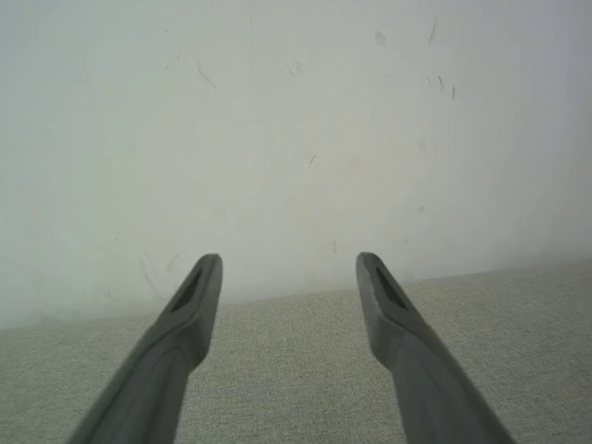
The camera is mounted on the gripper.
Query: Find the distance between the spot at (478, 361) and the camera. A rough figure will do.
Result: 253 millimeters.
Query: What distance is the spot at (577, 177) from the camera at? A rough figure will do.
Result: 491 millimeters.
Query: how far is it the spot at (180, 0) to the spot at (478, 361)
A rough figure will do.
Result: 429 millimeters.
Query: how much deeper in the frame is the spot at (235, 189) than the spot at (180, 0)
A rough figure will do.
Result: 96 millimeters.
